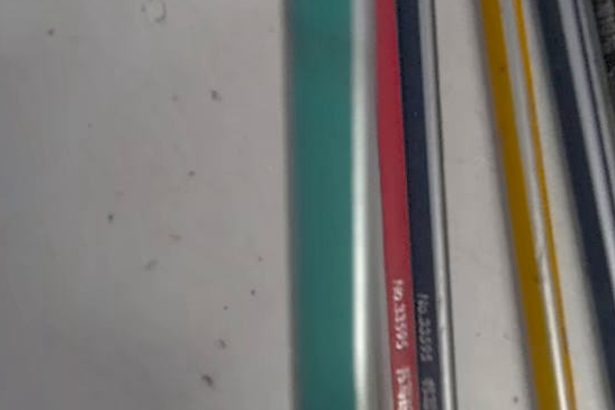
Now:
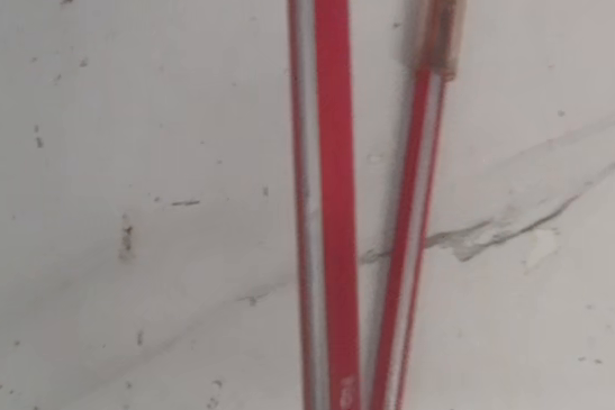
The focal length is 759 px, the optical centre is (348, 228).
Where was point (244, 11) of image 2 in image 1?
out of view
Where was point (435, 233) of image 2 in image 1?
out of view
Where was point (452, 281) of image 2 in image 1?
out of view
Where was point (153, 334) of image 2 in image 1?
out of view
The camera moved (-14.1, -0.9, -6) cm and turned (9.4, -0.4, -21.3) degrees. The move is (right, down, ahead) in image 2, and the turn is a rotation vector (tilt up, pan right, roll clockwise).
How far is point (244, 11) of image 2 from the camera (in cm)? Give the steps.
In image 1: out of view, so can't triangulate
Depth ≈ 17.2 cm
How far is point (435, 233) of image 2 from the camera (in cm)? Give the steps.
In image 1: out of view, so can't triangulate
Depth ≈ 17.7 cm
